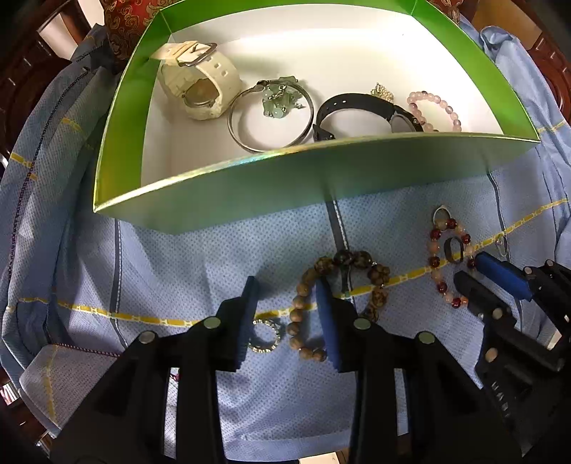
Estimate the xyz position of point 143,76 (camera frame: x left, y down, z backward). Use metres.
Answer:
(0.096, -0.101, -0.098)

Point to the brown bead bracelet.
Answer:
[342, 281]

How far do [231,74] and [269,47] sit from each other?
0.323ft

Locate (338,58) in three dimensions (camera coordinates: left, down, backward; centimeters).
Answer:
(-5.0, -15.7, -15.5)

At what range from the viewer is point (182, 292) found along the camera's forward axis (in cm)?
12.5

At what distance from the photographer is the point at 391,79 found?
14.9cm

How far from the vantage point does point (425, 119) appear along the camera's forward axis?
0.139 meters

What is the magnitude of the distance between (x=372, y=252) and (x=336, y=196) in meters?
0.041

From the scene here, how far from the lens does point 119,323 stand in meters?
0.109

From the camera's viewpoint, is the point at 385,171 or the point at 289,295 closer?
the point at 385,171

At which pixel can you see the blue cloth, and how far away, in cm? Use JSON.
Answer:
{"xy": [178, 257], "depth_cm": 13.0}

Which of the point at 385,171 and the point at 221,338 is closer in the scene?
the point at 221,338

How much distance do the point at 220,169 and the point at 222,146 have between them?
90 millimetres

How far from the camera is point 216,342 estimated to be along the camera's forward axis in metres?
0.069

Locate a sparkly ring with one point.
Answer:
[265,336]

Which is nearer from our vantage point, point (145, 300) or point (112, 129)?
point (112, 129)

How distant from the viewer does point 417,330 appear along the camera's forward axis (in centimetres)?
11.5

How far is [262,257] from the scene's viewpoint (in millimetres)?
130

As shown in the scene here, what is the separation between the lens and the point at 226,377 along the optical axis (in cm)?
11.1

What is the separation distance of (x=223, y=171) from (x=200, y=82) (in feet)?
0.426
